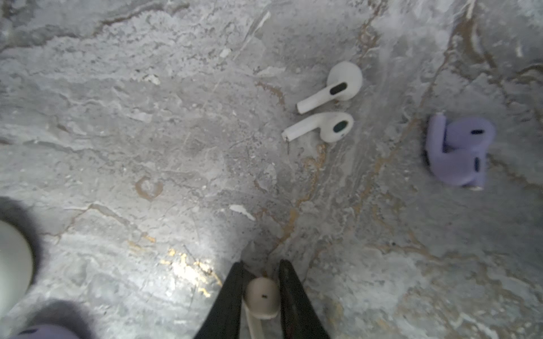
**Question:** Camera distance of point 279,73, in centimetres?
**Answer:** 9.9

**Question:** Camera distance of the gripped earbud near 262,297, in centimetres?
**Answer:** 8.6

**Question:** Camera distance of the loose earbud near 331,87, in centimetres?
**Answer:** 8.5

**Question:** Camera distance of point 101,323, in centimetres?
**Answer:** 10.0

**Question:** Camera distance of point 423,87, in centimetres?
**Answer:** 9.7

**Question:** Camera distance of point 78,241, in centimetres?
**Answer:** 10.1

